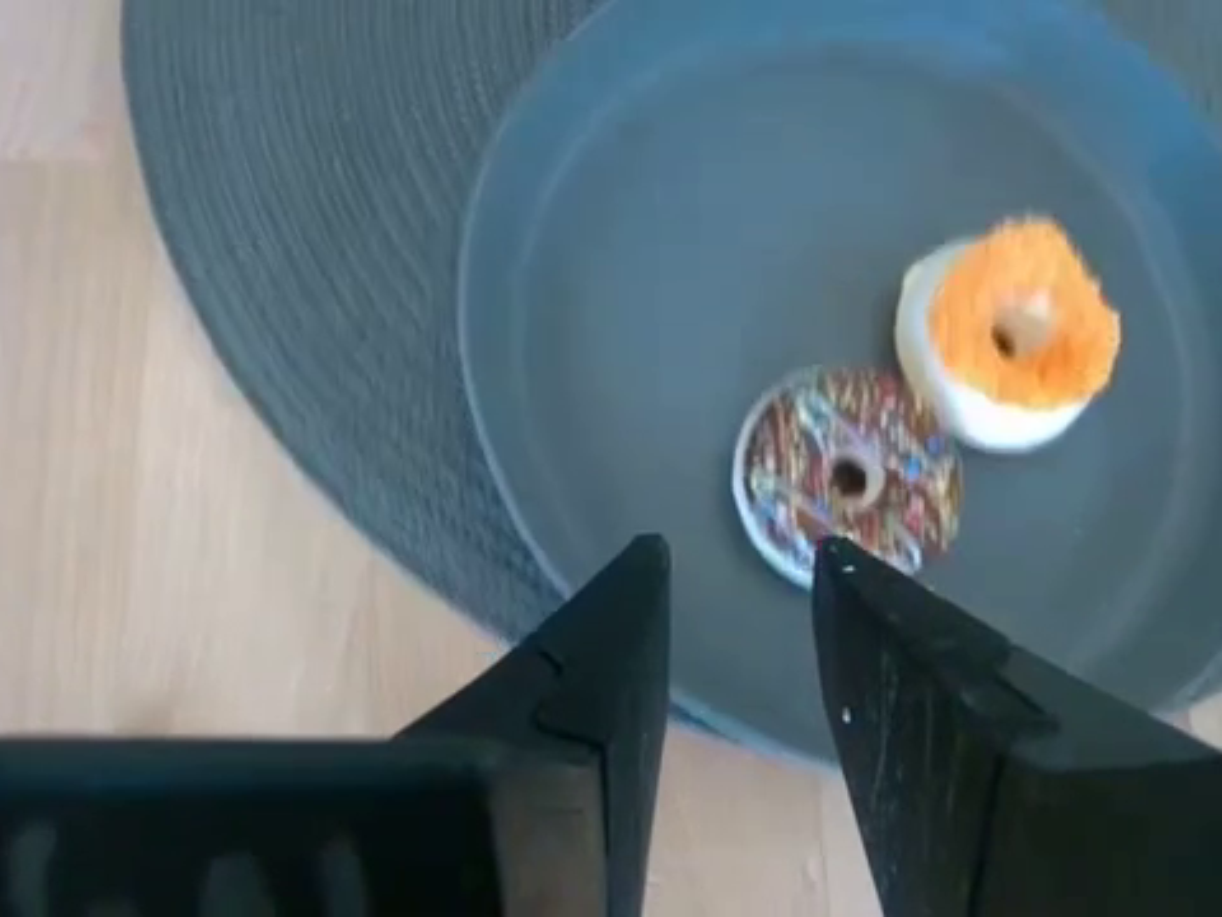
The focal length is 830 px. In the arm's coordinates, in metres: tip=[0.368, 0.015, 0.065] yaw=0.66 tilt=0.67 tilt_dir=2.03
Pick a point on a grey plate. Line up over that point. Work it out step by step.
Grey plate: at (752, 149)
Spot straight below the gripper: (653, 642)
Error right in the image ≈ 0.023 m
Error up in the image ≈ 0.120 m
Image right, in the arm's axes = (cos(yaw), sin(yaw)) = (cos(0.66), sin(0.66)) = (0.790, 0.613)
Image up, in the arm's axes = (-sin(yaw), cos(yaw)) = (-0.613, 0.790)
Move = error right × image right + error up × image up = 0.023 × (0.790, 0.613) + 0.120 × (-0.613, 0.790) = (-0.055, 0.109) m
New position = tip + move = (0.368, 0.015) + (-0.055, 0.109) = (0.313, 0.124) m
Length of the move = √((-0.055)² + 0.109²) = 0.122 m
Lined up already (within 0.02 m)? 0.122 ≥ 0.02, so no
